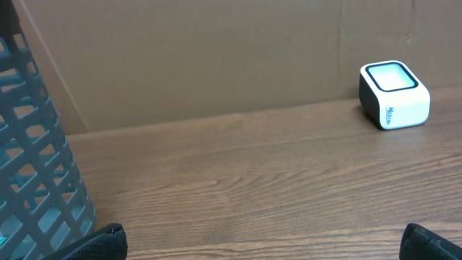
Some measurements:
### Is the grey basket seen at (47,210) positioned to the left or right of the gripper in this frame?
Left.

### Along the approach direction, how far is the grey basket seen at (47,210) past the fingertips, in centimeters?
11.0cm.

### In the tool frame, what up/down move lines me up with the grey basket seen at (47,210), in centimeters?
Down 8.0cm.

